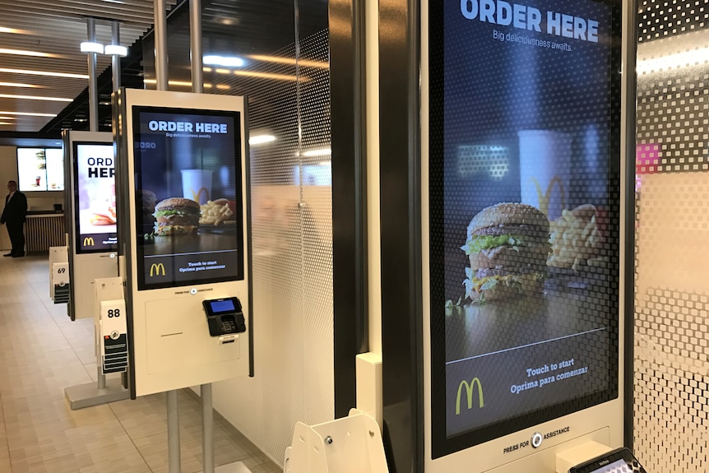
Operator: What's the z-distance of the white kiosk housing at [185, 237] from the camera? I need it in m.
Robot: 3.465m.
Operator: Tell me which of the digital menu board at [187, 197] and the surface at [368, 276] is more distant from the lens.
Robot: The digital menu board at [187, 197].
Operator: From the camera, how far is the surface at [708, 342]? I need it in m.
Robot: 2.161m.
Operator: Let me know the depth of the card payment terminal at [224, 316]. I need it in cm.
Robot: 350.3cm.
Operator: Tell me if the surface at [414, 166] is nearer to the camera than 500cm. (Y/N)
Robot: Y.
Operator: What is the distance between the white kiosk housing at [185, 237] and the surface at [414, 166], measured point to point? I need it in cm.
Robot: 167.7cm.
